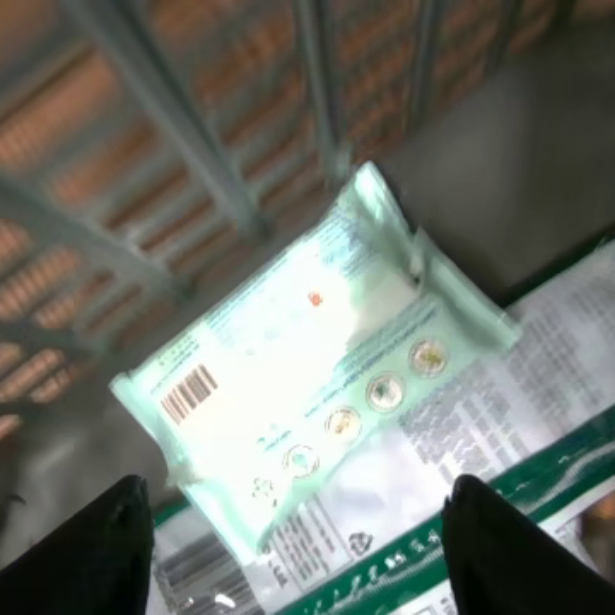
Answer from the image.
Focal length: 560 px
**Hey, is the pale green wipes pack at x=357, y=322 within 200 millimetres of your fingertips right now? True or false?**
true

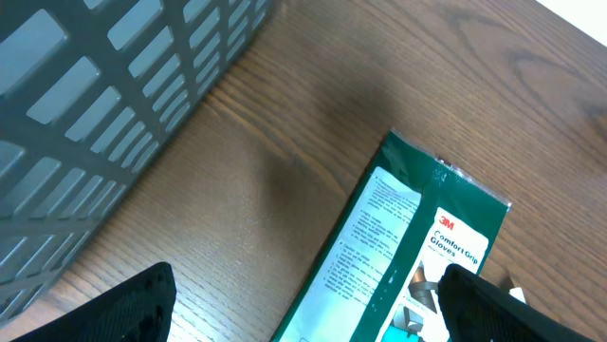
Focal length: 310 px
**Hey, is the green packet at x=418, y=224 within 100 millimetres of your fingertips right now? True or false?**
false

